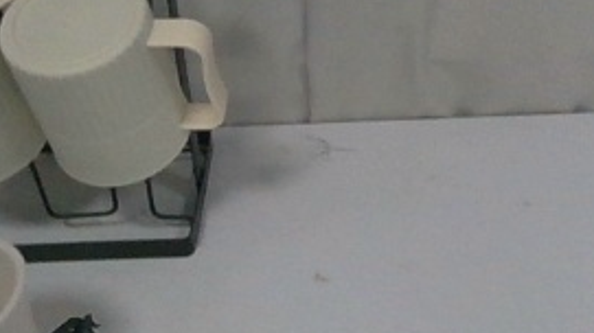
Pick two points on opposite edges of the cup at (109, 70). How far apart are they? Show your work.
Real size: about 9.5 cm
Endpoints: (33, 110), (201, 24)
Size in pixels = sqrt((201 - 33)^2 + (110 - 24)^2) = 189 px
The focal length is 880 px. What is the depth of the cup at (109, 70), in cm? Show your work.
Distance = focal length * real size / size in pixels = 880 * 9.5 / 189 = 44.2 cm
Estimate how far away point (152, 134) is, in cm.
46.8
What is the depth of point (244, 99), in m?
0.630
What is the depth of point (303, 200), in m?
0.567
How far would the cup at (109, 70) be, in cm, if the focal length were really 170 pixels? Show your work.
Distance = focal length * real size / size in pixels = 170 * 9.5 / 189 = 8.5 cm
